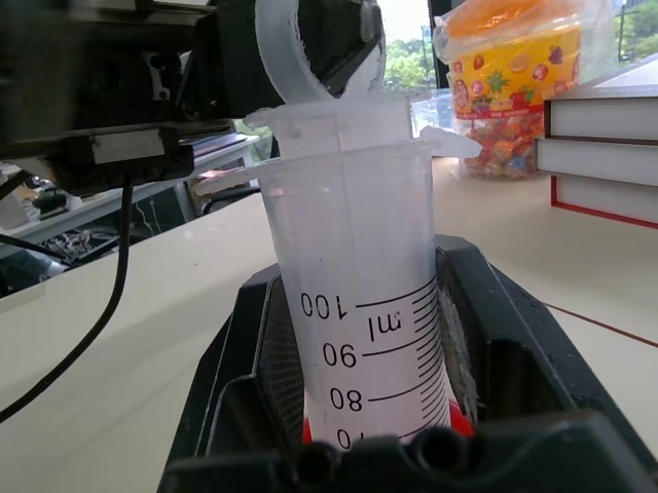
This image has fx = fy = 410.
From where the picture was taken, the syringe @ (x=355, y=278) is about 3 inches away.
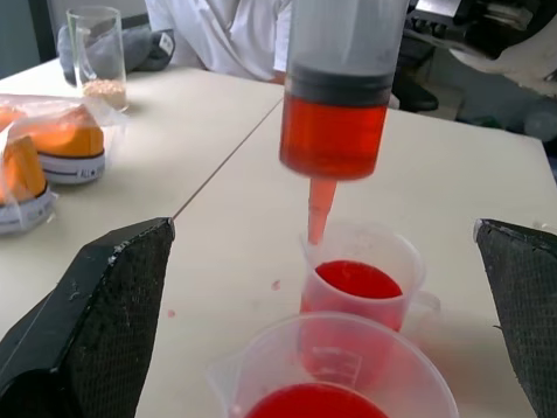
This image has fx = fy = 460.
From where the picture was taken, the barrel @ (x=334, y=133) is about 7 inches away.
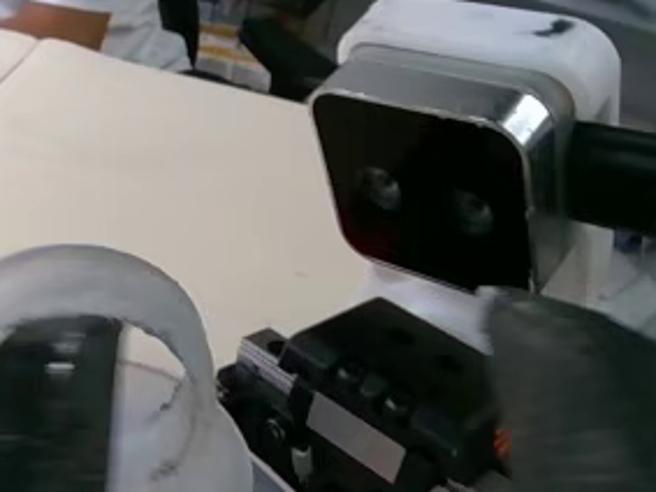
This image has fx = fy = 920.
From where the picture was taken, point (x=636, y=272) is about 9 inches away.
